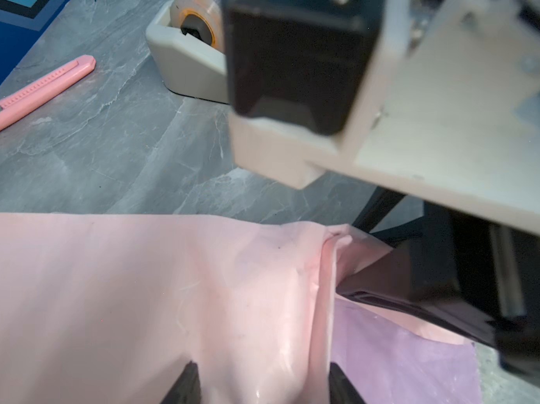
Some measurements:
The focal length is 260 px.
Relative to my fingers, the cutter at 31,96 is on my left.
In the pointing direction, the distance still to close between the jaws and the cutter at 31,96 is 25 cm.
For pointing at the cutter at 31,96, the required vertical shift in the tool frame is up.
